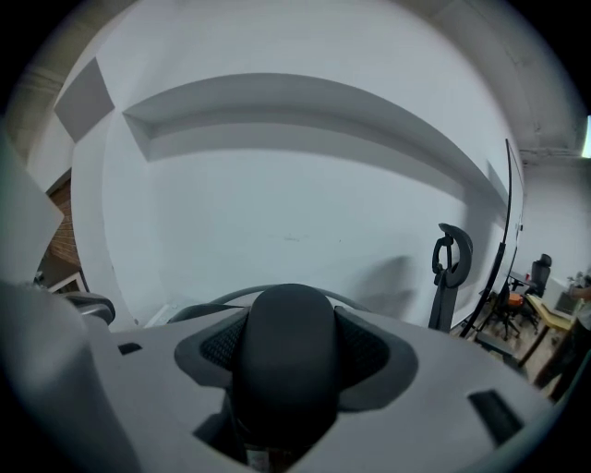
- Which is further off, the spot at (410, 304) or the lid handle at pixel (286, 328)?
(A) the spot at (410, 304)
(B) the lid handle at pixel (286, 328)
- A
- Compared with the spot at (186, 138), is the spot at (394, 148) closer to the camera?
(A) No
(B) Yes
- A
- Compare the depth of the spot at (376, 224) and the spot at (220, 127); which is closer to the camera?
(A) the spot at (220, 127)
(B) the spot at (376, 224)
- A
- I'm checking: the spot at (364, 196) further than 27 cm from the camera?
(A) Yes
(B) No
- A
